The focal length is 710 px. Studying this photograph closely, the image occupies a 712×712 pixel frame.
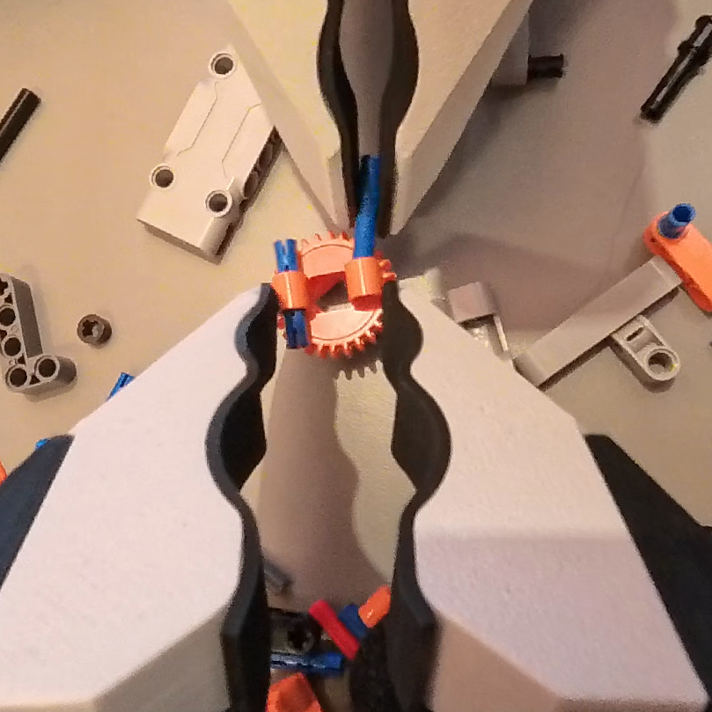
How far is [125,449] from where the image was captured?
9.0cm

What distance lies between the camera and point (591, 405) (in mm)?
161

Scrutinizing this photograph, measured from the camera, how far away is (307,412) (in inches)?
6.69

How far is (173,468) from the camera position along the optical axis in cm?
8.7

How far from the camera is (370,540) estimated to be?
6.43 inches

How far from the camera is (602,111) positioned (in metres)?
0.170

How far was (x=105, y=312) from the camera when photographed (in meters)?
0.181

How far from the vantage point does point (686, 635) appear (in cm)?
6.9

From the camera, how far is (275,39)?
0.120 m
